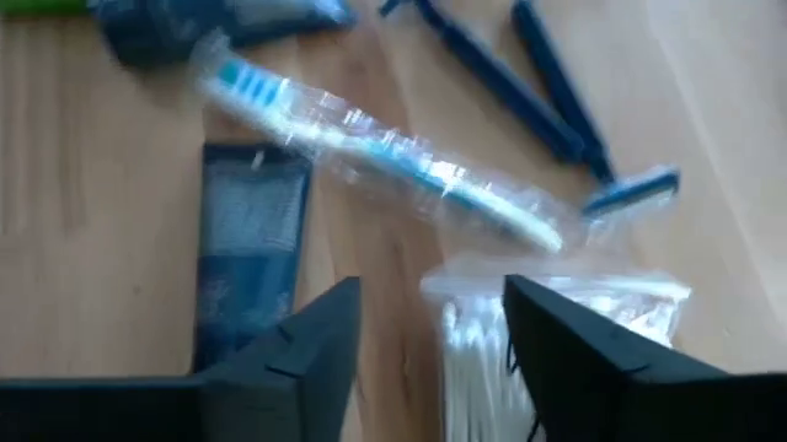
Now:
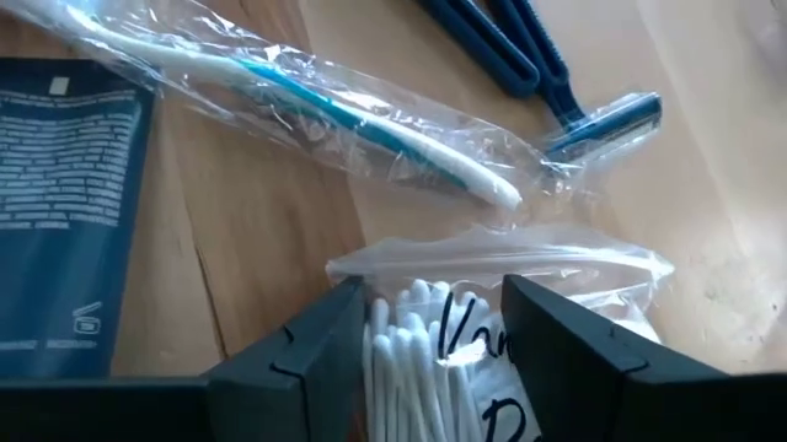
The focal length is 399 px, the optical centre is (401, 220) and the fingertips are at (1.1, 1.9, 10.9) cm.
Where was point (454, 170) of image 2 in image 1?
[510, 222]
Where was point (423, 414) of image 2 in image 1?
[479, 400]
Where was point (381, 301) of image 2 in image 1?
[451, 309]
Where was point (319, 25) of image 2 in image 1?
[418, 112]
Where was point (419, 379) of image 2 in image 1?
[477, 371]
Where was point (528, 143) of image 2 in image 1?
[569, 204]
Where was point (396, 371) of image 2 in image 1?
[460, 363]
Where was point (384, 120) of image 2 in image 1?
[462, 187]
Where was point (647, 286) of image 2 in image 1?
[669, 306]
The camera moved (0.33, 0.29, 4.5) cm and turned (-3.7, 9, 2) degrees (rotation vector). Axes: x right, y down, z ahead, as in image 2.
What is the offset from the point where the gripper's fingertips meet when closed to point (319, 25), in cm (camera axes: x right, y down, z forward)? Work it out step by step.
In image 1: (418, 112)
Lens distortion: small
Without the rotation = (418, 112) rotated by (3.7, -9, -2) degrees = (350, 84)
Disparity in y = 84 - 25 = 59 px
Pixels from centre = 84 - 220 = -136 px
Depth = (focal length * move down - pixels from centre * move ahead) / disparity = (399 * 0.29 - (-136) * 4.5) / 59 = (115.71 - (-612)) / 59 = 727.71 / 59 = 12.3 cm
Right of the camera = (x - centre x) * depth / focal length = (319 - 401) * 12.3 / 399 = -2.5 cm
Down from the camera = (y - centre y) * depth / focal length = (25 - 220) * 12.3 / 399 = -6.0 cm
Offset = (right, down, depth) - fingertips = (-2.5, -6.0, 12.3) - (1.1, 1.9, 10.9) = (-3.6, -7.9, 1.4) cm
Would closing now pinch that exact spot? no
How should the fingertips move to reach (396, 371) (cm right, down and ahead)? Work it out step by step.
In image 1: (460, 363)
Lens distortion: small
Without the rotation = (460, 363) rotated by (3.7, -9, -2) degrees = (401, 332)
Disparity in y = 332 - 371 = -39 px
Pixels from centre = 332 - 220 = 112 px
Depth = (focal length * move down - pixels from centre * move ahead) / disparity = (399 * 0.29 - 112 * 4.5) / (-39) = (115.71 - 504) / (-39) = -388.29 / (-39) = 10.0 cm
Right of the camera = (x - centre x) * depth / focal length = (396 - 401) * 10.0 / 399 = -0.1 cm
Down from the camera = (y - centre y) * depth / focal length = (371 - 220) * 10.0 / 399 = 3.8 cm
Offset = (right, down, depth) - fingertips = (-0.1, 3.8, 10.0) - (1.1, 1.9, 10.9) = (-1.2, 1.9, -0.9) cm
Would closing now pinch that exact spot? maybe
